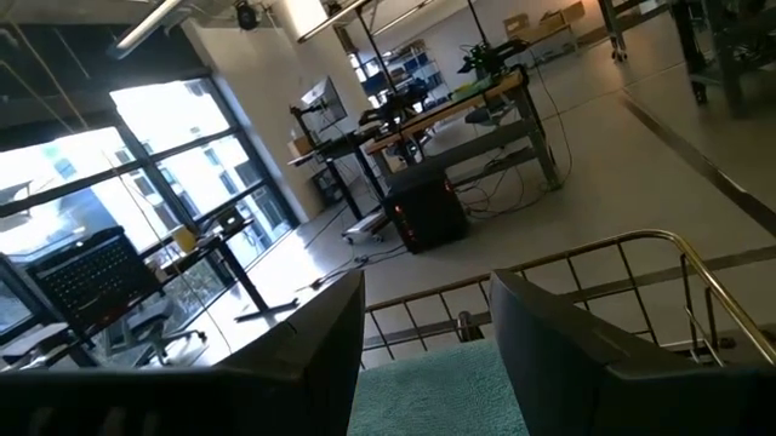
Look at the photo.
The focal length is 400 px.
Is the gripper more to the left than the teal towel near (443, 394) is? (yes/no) Yes.
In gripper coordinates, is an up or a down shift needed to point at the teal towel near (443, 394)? It's down in the gripper's frame.
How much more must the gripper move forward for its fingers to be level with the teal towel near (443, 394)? 0.086 m ahead.
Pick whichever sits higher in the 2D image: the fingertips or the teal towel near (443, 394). The fingertips are higher in the 2D image.
